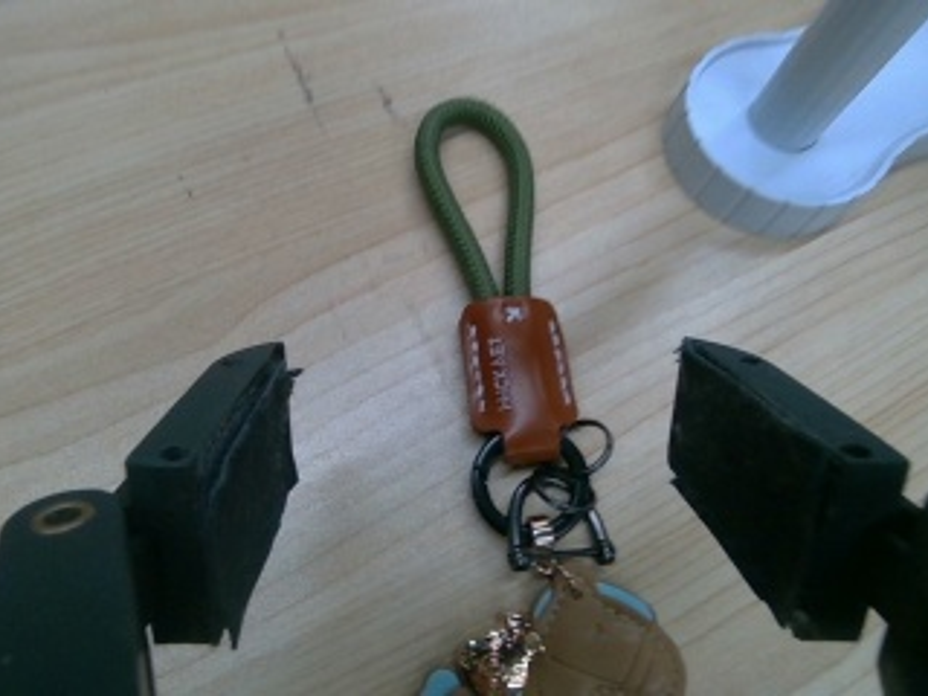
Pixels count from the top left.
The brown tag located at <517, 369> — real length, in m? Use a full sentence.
Tip to tip, the brown tag located at <517, 369> measures about 0.041 m.
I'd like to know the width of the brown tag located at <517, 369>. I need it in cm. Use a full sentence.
The real-world width of the brown tag located at <517, 369> is close to 2.5 cm.
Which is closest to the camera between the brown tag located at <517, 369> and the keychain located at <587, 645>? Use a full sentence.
In this photo, of the brown tag located at <517, 369> and the keychain located at <587, 645>, the one closer to the camera is the keychain.
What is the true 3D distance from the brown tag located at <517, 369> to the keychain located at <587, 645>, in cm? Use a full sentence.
Between the brown tag located at <517, 369> and the keychain located at <587, 645>, the distance is 6.1 cm.
